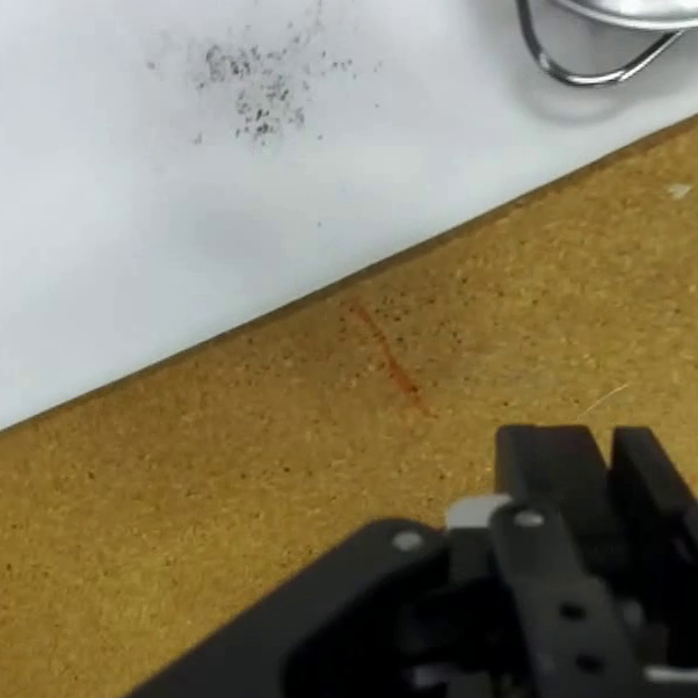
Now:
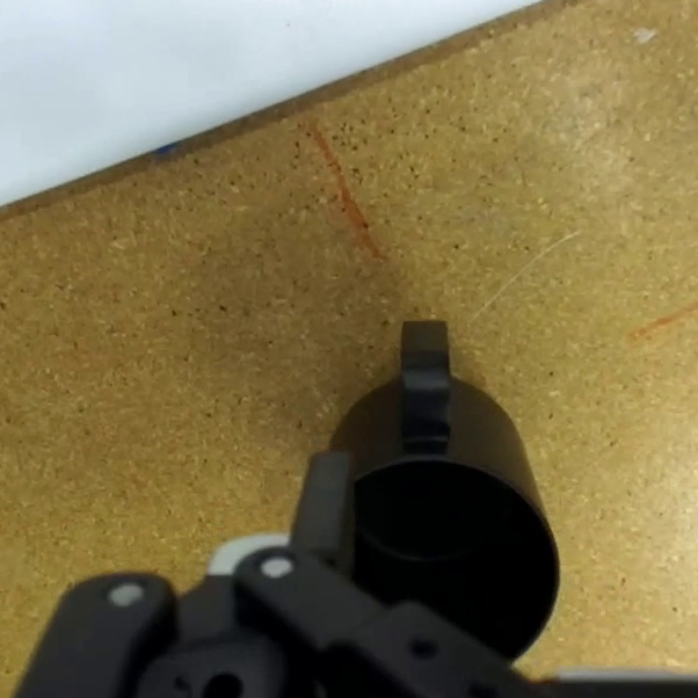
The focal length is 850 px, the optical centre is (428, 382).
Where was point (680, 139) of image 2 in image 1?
out of view
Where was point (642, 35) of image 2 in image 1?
[678, 191]
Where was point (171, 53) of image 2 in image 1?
[218, 247]
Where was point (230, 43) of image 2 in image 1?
[271, 233]
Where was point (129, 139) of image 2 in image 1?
[188, 325]
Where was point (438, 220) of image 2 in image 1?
[485, 380]
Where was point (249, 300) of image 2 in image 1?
[310, 462]
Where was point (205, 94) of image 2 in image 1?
[253, 280]
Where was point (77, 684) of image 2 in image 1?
on the gripper
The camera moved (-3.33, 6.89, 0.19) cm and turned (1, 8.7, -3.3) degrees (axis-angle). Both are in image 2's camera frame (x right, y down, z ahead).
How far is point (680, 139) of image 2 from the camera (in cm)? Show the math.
In image 1: out of view, so can't triangulate
Estimated depth ~ 32.7 cm
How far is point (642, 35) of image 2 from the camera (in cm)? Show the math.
In image 1: (678, 191)
Lens distortion: small
Without the rotation = (678, 191) rotated by (-1, -8.7, 3.3) degrees = (552, 223)
Disparity in y = 223 - 35 = 188 px
Pixels from centre = 223 - 382 = -159 px
Depth = (focal length * move down - pixels from centre * move ahead) / disparity = (850 * 6.89 - (-159) * 0.19) / 188 = (5856.5 - (-30.21)) / 188 = 5886.71 / 188 = 31.3 cm
